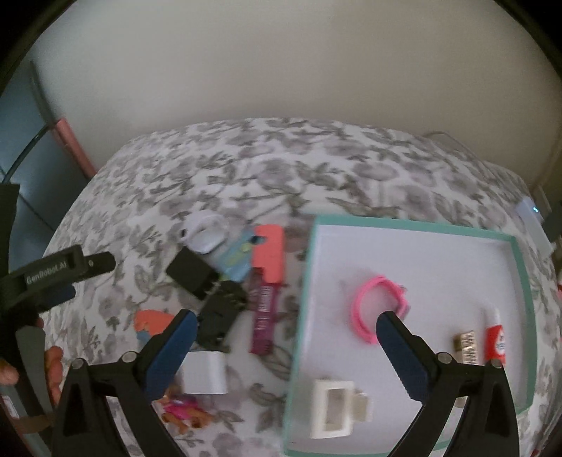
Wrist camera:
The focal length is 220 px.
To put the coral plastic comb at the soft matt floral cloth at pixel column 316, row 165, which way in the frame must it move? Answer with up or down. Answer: up
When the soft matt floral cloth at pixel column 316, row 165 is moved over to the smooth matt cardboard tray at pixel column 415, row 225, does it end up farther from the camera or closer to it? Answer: closer
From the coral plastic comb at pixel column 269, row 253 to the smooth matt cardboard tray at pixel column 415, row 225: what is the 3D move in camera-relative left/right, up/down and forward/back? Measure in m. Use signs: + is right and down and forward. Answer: [0.158, -0.030, -0.018]
